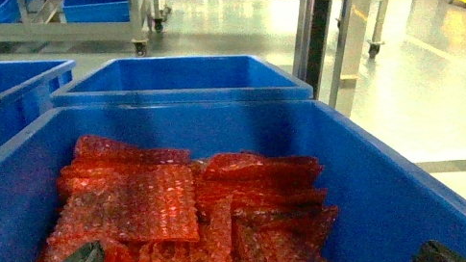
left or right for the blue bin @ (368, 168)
Right.

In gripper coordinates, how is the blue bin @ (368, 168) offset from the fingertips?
12.4 centimetres right, 11.1 centimetres down and 23.2 centimetres forward.

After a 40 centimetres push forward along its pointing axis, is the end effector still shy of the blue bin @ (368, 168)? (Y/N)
N.

